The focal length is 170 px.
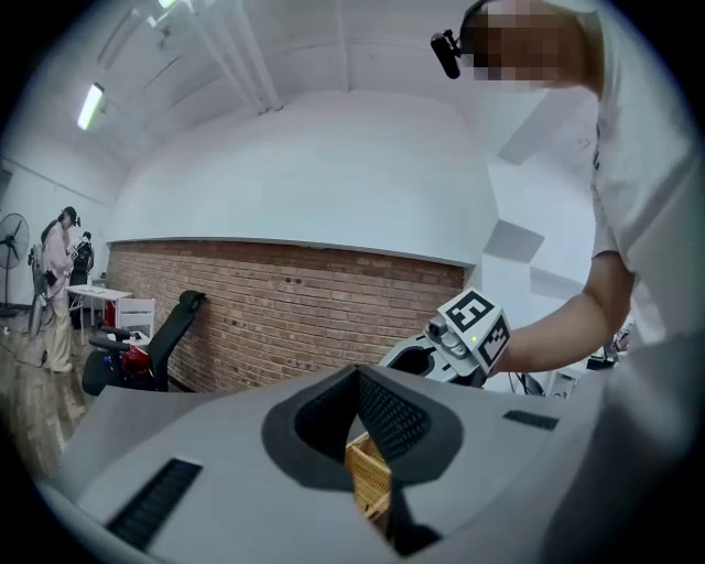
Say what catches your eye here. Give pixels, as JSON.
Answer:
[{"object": "wicker box", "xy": [369, 480]}]

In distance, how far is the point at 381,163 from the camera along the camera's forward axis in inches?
36.65

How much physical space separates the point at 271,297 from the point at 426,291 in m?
0.985

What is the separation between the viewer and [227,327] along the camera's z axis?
1.014m

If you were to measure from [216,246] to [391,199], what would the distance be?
1335 millimetres

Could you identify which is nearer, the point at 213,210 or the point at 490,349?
the point at 490,349

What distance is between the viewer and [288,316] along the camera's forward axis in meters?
0.996

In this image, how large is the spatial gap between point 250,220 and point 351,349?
1.043 metres

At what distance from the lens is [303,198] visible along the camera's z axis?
0.933 metres

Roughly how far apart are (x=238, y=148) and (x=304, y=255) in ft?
4.011

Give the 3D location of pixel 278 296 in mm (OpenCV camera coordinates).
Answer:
(-486, 91, 1011)

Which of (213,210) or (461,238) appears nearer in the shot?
(461,238)

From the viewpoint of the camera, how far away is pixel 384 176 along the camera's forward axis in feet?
3.015

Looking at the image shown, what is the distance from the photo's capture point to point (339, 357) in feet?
3.146

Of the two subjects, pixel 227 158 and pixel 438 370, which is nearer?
pixel 438 370

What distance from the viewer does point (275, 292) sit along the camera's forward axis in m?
1.015

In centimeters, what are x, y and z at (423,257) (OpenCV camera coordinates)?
(38.8, -14.3, 87.8)

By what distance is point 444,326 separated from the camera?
0.207 m
